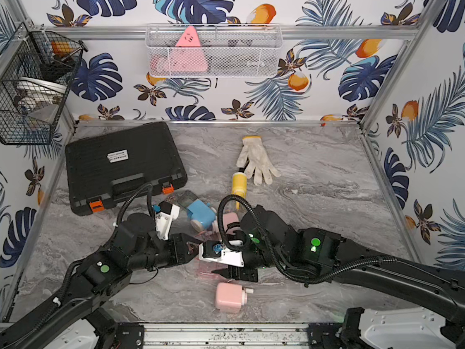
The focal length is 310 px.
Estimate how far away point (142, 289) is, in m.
0.846
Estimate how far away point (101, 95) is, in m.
1.191
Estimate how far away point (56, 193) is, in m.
1.043
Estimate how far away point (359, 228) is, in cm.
96.2
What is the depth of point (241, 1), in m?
0.898
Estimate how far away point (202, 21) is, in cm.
94.8
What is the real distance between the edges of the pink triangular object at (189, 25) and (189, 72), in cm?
13.2
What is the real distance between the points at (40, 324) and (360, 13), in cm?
109.9
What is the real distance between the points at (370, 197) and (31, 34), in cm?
118.9
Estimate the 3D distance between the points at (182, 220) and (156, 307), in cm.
25.8
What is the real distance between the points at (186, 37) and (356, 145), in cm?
75.5
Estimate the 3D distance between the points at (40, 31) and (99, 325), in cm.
83.5
